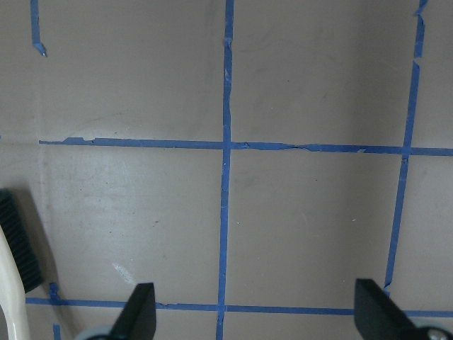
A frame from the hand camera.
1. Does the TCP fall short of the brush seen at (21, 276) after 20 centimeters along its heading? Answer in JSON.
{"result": true}
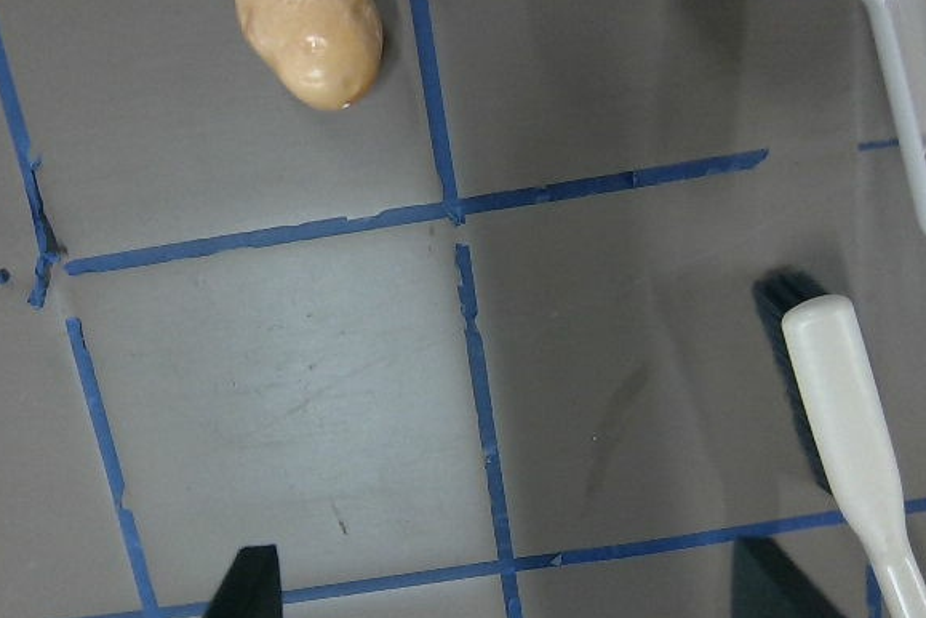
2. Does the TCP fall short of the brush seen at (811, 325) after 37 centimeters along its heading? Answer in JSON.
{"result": false}
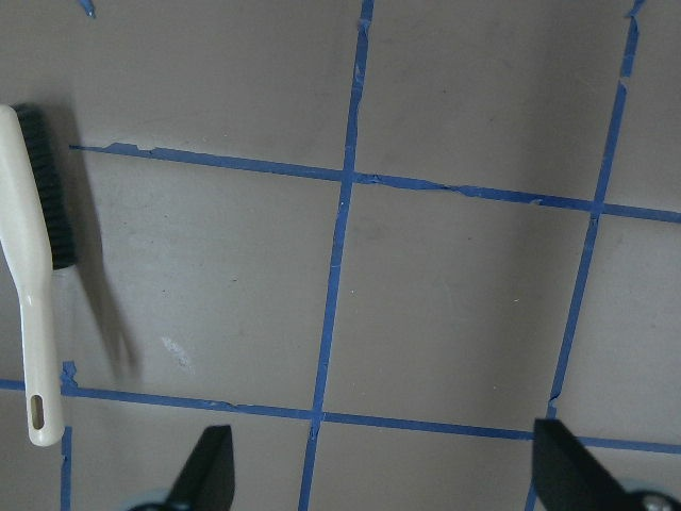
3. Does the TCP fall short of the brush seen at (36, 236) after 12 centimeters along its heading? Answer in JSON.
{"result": true}
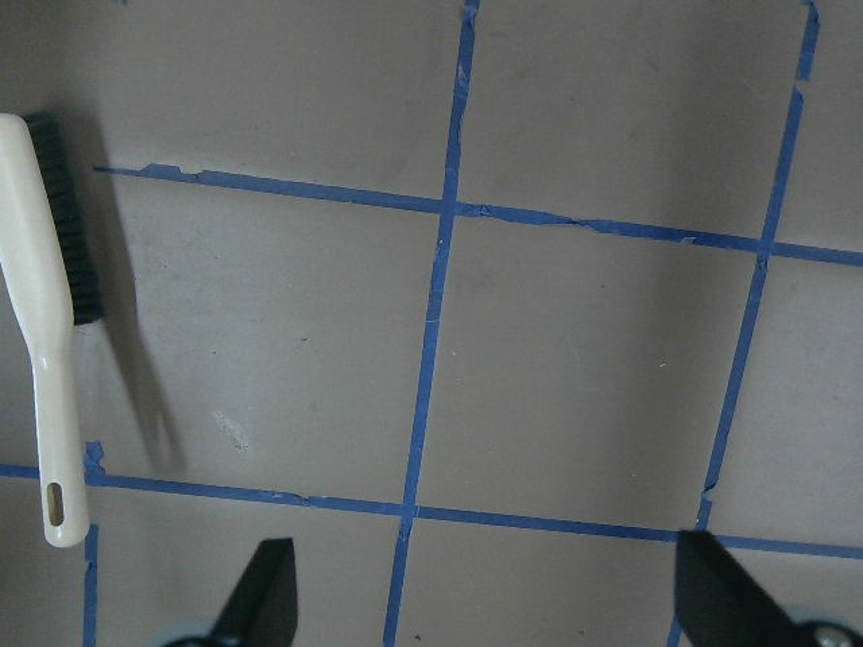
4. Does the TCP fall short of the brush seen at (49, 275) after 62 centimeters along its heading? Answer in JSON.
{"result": false}
